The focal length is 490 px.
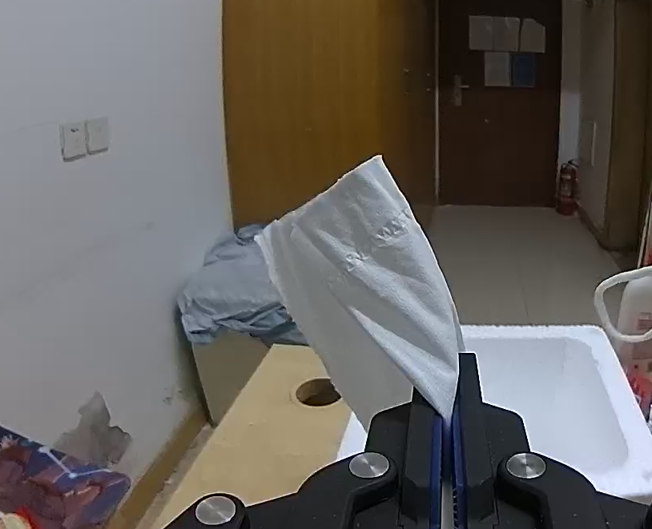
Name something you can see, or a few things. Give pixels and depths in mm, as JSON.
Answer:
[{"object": "white foam box", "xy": [589, 407], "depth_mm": 298}, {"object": "white embossed paper tissue", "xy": [372, 280], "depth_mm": 106}]

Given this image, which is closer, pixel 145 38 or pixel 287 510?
pixel 287 510

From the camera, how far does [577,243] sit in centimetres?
306.4

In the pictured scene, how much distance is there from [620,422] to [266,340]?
4.111 feet

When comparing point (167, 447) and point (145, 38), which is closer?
point (145, 38)

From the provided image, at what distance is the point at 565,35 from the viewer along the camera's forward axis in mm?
3390

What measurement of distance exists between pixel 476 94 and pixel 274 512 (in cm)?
417.8

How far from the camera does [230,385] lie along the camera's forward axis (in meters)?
1.545

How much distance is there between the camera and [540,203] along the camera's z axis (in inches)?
155.86

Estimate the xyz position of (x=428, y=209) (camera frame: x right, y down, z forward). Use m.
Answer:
(0.736, -0.397, 3.482)

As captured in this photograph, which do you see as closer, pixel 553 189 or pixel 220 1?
pixel 220 1

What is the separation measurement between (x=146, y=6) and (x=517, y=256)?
2555mm

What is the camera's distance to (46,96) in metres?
0.952

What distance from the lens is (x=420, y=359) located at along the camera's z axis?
10.2 cm

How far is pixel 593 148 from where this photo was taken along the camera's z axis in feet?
10.350

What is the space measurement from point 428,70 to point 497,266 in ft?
4.750

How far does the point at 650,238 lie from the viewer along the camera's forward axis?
6.796 ft

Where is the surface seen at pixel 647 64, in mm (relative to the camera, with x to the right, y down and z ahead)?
(1664, -1083, 2059)
